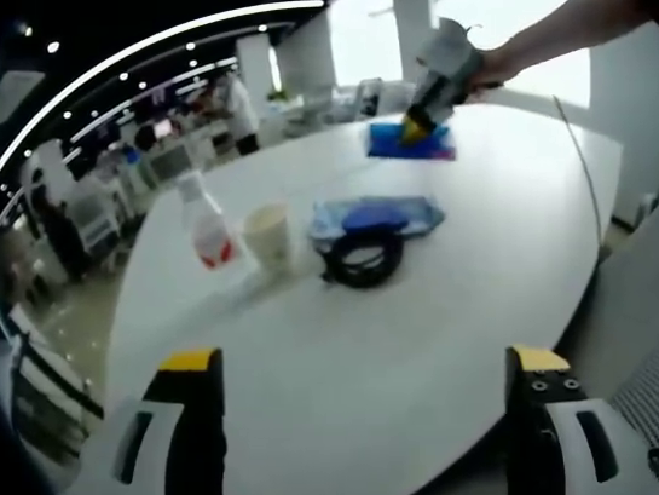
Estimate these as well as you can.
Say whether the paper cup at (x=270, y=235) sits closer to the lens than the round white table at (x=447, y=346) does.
No.

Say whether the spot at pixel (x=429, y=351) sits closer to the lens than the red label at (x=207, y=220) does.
Yes.

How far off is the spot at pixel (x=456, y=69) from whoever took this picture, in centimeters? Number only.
22.9

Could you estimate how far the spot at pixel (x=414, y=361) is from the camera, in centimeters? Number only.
22.0

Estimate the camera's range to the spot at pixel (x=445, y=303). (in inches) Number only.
10.4

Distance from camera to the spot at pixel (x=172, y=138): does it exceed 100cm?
Yes.

